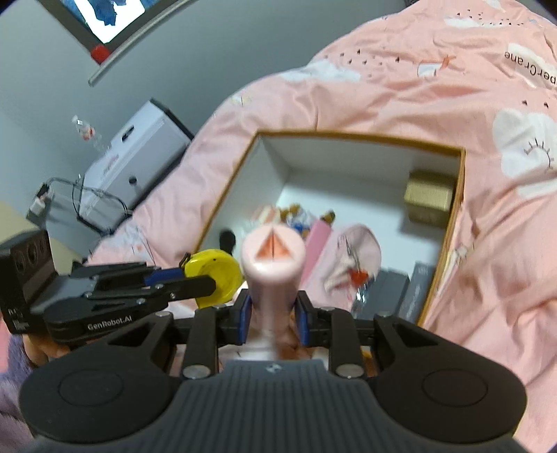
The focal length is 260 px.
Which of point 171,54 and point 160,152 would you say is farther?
point 171,54

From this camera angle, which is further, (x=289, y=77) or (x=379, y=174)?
(x=289, y=77)

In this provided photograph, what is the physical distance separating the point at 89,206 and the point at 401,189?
35.69 inches

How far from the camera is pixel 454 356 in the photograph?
53 millimetres

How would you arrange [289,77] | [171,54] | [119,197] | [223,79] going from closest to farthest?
1. [289,77]
2. [119,197]
3. [171,54]
4. [223,79]

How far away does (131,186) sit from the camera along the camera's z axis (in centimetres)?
77.4

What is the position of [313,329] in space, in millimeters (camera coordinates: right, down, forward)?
(15, 36, 93)

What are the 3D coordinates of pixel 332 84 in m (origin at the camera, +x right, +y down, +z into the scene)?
(0.113, -0.291, 0.436)

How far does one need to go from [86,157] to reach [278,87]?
1222mm

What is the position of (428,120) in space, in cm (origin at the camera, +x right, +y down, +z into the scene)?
(23.1, -17.1, 31.5)

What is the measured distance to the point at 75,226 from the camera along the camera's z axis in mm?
1011

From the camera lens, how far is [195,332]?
7.5 cm

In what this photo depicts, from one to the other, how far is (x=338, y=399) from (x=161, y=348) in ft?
0.17

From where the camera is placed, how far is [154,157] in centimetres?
77.6

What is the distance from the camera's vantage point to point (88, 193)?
2.473 feet

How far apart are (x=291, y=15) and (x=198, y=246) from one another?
1543 millimetres

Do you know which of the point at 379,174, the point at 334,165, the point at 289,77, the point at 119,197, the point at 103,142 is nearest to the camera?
the point at 379,174

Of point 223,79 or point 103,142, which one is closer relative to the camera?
point 103,142

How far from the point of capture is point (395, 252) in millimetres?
315

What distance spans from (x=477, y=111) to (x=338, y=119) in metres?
0.25

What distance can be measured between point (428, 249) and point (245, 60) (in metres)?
1.42

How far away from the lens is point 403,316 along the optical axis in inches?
9.02

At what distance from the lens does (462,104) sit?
276 mm
